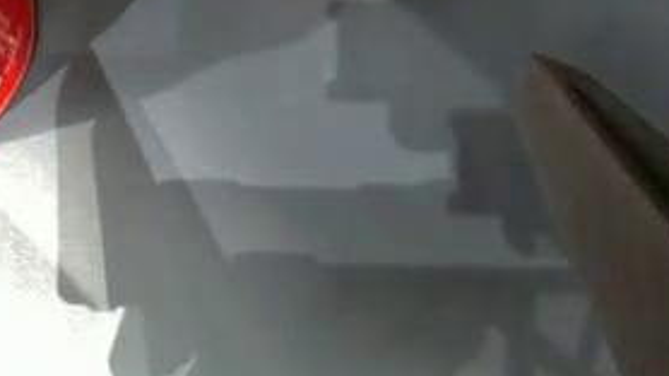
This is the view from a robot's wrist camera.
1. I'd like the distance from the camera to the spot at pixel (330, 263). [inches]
7.8 in.
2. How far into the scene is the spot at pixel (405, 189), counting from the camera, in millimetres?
204 mm.
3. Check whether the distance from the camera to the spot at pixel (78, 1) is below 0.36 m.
Yes.
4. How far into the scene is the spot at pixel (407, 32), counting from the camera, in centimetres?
20.9 cm.
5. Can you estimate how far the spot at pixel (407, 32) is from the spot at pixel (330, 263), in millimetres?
63 mm.
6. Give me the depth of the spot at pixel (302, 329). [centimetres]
19.6 cm.
